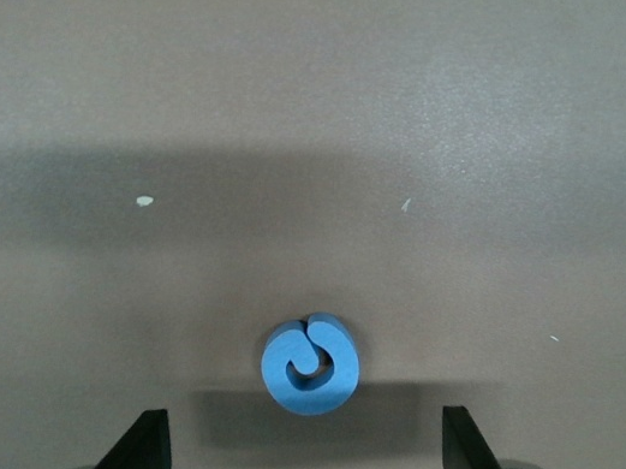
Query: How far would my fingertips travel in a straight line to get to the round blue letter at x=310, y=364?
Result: 0.027 m
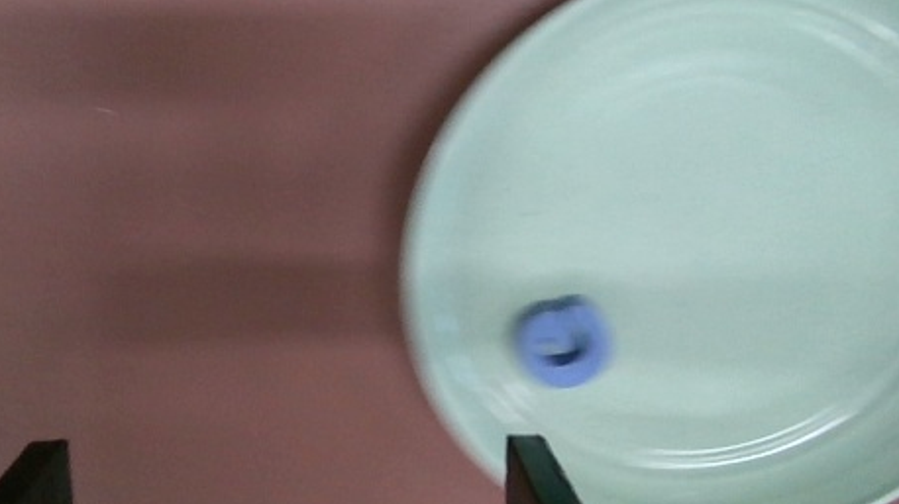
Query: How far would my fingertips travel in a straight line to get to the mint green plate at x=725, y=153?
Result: 0.172 m
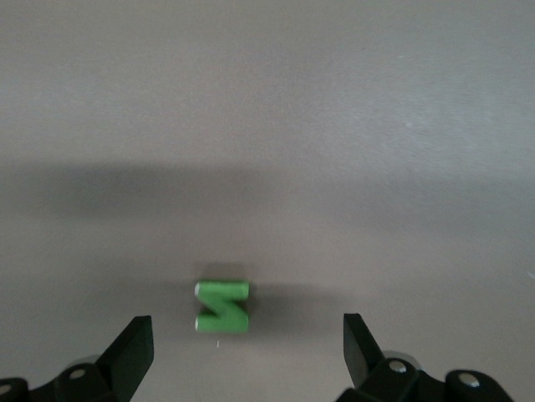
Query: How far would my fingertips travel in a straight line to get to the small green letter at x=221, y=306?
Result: 0.029 m
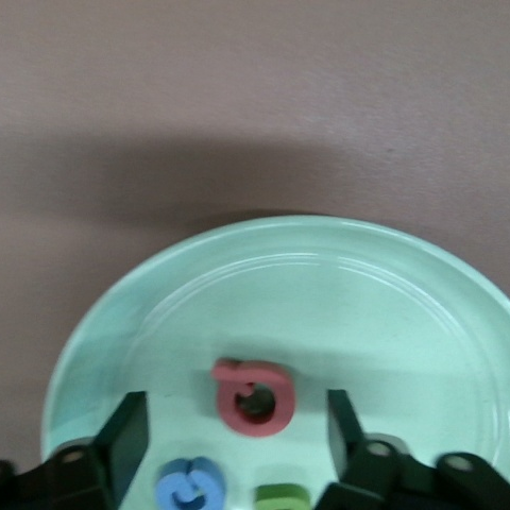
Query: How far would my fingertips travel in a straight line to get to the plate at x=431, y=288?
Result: 0.088 m
